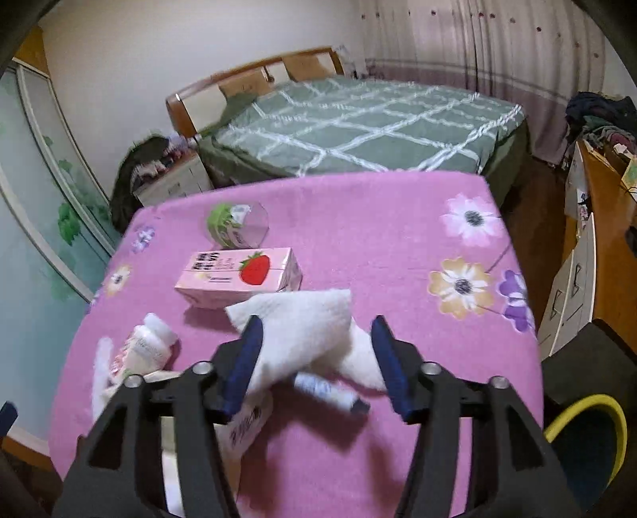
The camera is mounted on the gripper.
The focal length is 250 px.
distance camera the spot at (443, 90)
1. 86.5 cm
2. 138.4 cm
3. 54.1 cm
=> 2
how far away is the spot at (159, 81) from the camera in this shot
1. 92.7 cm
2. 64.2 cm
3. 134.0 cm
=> 3
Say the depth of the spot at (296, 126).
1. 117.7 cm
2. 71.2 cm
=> 1
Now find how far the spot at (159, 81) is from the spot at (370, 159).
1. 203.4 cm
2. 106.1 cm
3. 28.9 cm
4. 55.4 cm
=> 1
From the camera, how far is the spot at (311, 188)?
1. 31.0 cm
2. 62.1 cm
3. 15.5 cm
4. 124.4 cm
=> 1
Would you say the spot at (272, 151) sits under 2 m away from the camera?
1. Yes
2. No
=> 1
